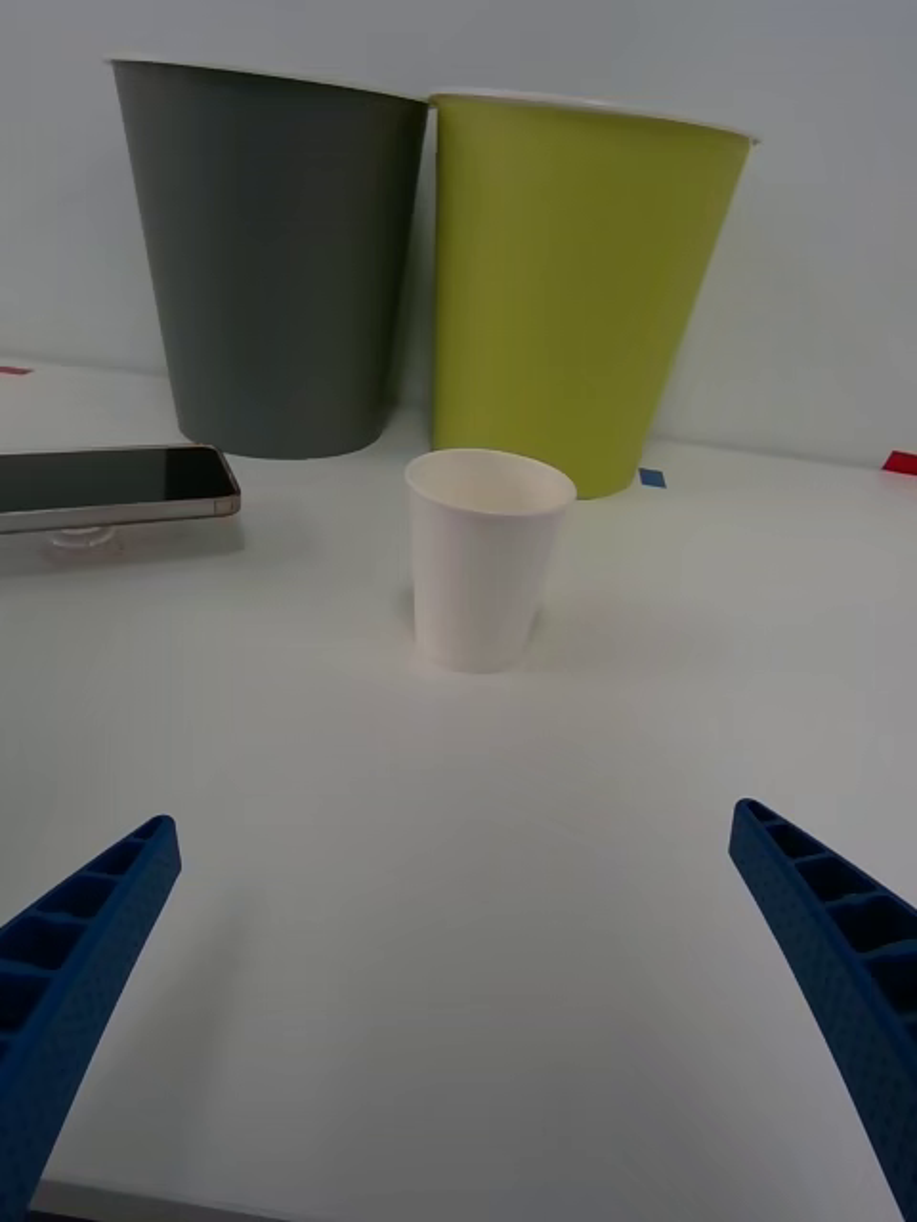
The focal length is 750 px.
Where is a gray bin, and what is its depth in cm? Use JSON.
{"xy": [277, 266], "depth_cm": 45.9}
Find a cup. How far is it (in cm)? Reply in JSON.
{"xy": [486, 558], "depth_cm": 29.5}
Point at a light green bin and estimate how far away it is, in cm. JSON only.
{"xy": [574, 287], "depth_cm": 44.1}
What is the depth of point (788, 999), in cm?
21.6
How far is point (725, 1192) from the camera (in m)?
0.17
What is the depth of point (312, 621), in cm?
36.1
